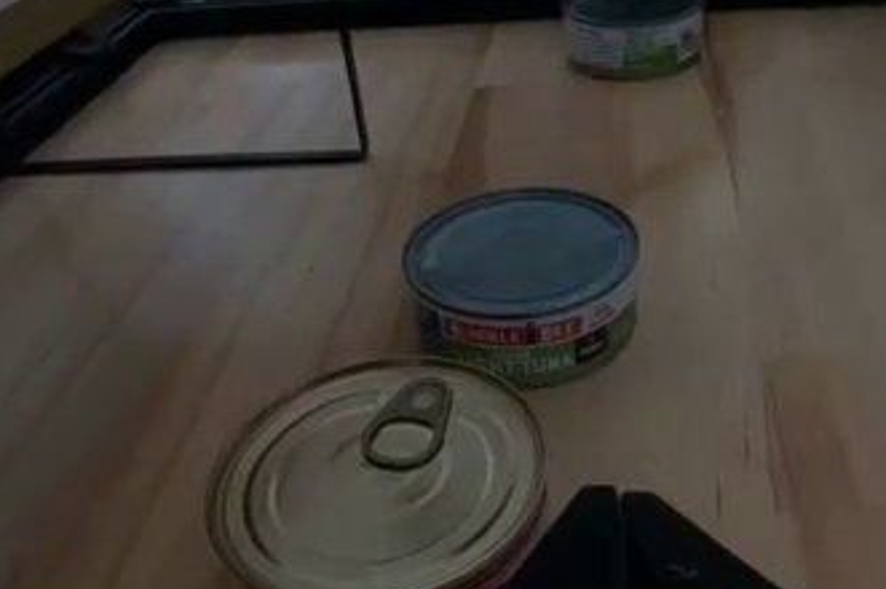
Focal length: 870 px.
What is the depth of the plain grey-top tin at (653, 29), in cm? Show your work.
Physical size ~ 8.0 cm
Edges: (566, 29), (702, 29)
Size in the image = 702 - 566 = 136 px
Distance from the camera = focal length * physical size / size in the image = 870 * 8.0 / 136 = 51.2 cm
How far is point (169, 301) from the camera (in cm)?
36.4
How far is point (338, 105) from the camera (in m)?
0.506
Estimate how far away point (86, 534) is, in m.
0.267
